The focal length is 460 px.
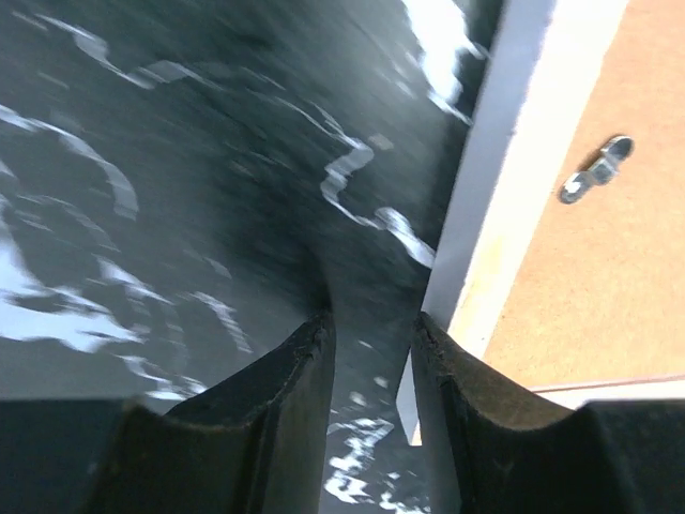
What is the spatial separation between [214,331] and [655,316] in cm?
16.8

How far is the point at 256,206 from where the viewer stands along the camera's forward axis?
0.402 feet

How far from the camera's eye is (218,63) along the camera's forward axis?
0.10 metres

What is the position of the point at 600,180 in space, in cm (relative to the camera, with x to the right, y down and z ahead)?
(7.7, -2.3, 13.3)

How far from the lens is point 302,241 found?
0.431 ft

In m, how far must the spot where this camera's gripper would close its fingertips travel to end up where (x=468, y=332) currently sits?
0.03

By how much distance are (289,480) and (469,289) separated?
77 mm

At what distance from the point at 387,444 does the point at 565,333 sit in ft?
0.29

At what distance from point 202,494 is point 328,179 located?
8.5 cm

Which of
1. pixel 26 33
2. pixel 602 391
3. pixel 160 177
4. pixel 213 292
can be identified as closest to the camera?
pixel 26 33

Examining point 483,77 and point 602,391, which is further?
point 602,391

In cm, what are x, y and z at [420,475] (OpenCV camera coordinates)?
(3.8, 10.6, 22.0)

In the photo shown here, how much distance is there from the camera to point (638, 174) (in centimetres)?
13.4

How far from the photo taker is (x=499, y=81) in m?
0.11

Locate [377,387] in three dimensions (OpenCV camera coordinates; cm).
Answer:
(1.3, 4.9, 17.5)

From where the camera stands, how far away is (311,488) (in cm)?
10.4

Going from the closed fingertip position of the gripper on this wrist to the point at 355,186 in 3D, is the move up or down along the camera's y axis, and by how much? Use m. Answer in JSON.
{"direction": "up", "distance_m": 0.038}

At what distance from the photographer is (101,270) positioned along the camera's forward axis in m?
0.13

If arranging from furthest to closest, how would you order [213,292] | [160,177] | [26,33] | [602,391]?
[602,391]
[213,292]
[160,177]
[26,33]

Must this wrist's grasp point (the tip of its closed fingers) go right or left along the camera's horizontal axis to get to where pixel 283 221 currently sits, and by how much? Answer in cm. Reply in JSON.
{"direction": "left", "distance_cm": 2.5}

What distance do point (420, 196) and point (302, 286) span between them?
44mm

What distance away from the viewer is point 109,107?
10.3 centimetres

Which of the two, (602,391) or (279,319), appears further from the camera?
(602,391)

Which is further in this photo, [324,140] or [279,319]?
[279,319]

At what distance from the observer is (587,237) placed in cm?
14.5

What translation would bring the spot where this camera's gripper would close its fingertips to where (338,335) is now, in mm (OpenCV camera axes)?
(-10, 7, 6)

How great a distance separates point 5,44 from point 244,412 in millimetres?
85
